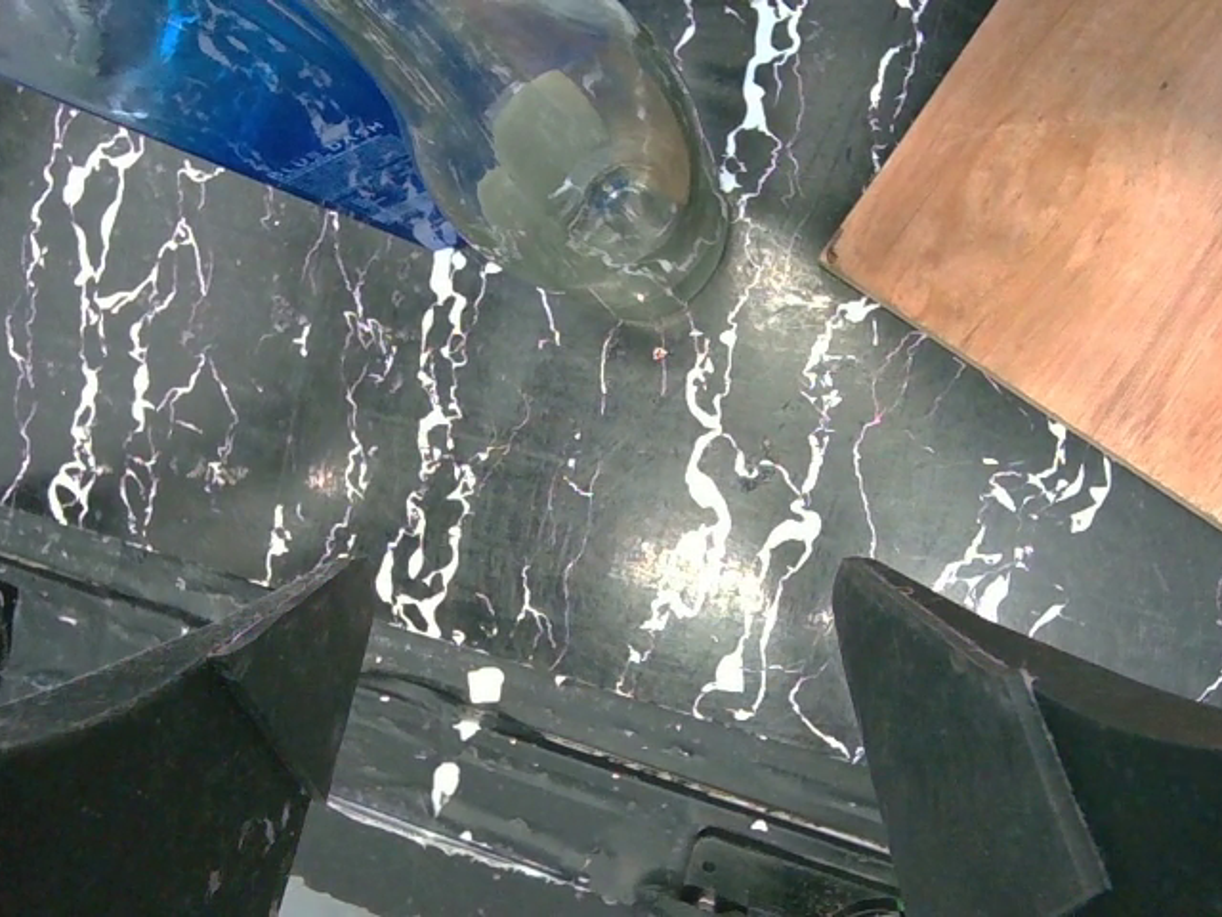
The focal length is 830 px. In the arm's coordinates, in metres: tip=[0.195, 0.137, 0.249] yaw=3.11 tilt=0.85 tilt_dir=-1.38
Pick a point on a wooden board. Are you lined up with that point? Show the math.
Wooden board: pixel (1137, 228)
Where the gripper would land if it went straight down: (728, 483)
Gap right in the picture ≈ 0.162 m
Gap up in the picture ≈ 0.103 m
Picture right, in the arm's axes = (cos(yaw), sin(yaw)) = (cos(3.11), sin(3.11)) = (-1.000, 0.032)
Picture up, in the arm's axes = (-sin(yaw), cos(yaw)) = (-0.032, -1.000)
Move = gap right × picture right + gap up × picture up = 0.162 × (-1.000, 0.032) + 0.103 × (-0.032, -1.000) = (-0.165, -0.098) m
New position = tip + move = (0.195, 0.137) + (-0.165, -0.098) = (0.030, 0.039) m
Distance to move = √((-0.165)² + (-0.098)²) = 0.192 m
Lined up (within 0.02 m)? 0.192 ≥ 0.02, so no
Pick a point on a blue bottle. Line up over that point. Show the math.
Blue bottle: pixel (231, 77)
Where the gripper would land if it went straight down: (728, 483)
Gap right in the picture ≈ -0.108 m
Gap up in the picture ≈ 0.116 m
Picture right, in the arm's axes = (cos(yaw), sin(yaw)) = (cos(3.11), sin(3.11)) = (-1.000, 0.032)
Picture up, in the arm's axes = (-sin(yaw), cos(yaw)) = (-0.032, -1.000)
Move = gap right × picture right + gap up × picture up = -0.108 × (-1.000, 0.032) + 0.116 × (-0.032, -1.000) = (0.104, -0.119) m
New position = tip + move = (0.195, 0.137) + (0.104, -0.119) = (0.299, 0.018) m
Distance to move = √(0.104² + (-0.119)²) = 0.158 m
Lined up already (within 0.02 m)? 0.158 ≥ 0.02, so no
